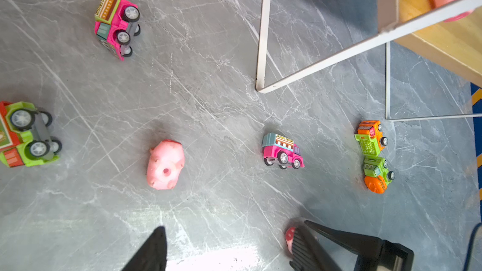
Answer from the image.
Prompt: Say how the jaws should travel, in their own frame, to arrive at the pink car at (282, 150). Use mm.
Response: Right 62 millimetres, then down 57 millimetres, then forward 145 millimetres

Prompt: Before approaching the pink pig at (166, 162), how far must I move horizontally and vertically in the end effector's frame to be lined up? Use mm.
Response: Left 57 millimetres, then down 33 millimetres

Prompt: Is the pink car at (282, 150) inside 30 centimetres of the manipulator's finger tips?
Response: Yes

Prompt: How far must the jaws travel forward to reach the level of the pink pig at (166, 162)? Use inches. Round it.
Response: 4 inches

